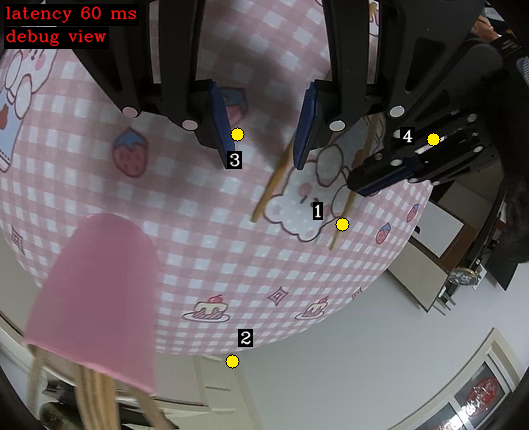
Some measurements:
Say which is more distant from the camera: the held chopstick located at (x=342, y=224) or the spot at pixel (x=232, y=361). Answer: The spot at pixel (x=232, y=361), it's more distant.
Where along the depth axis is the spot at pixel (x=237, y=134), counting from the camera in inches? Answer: Looks like 5 inches.
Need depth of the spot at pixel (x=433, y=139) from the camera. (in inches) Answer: Its depth is about 3 inches.
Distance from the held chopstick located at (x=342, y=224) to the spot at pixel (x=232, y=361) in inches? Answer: My estimate is 62 inches.
